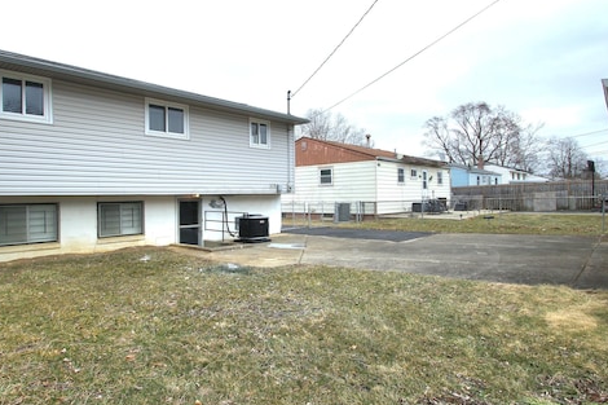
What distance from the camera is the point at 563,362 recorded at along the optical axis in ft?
11.7

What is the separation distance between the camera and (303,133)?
43.5 meters

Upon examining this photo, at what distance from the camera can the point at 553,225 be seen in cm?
1660

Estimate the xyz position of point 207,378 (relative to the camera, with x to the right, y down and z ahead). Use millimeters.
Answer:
(-796, 1435, 3052)

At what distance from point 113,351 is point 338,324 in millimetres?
2368

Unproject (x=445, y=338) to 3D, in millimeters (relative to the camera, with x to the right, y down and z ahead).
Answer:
(1434, 1395, 4068)

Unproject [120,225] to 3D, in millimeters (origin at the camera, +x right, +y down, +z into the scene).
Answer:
(-5002, 633, 9902)

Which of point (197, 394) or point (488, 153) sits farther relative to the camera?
point (488, 153)

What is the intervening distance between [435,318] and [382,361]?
4.69 feet

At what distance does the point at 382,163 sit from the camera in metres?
21.2

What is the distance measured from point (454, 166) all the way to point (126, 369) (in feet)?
123

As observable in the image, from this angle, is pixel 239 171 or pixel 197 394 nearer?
pixel 197 394

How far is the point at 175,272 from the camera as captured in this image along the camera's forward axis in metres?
6.95

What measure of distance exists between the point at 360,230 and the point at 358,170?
20.8 ft

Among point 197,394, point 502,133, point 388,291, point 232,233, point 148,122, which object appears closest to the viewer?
point 197,394

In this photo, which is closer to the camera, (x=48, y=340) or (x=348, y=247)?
(x=48, y=340)

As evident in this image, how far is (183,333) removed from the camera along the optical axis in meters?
3.98

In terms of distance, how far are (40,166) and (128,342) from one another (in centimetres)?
631

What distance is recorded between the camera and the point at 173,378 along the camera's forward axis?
3028 mm

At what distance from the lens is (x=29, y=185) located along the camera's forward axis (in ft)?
25.4

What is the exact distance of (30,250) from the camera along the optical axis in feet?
26.5

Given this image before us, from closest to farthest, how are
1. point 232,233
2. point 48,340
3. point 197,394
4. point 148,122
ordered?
point 197,394 → point 48,340 → point 148,122 → point 232,233

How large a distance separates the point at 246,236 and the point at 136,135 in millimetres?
4348
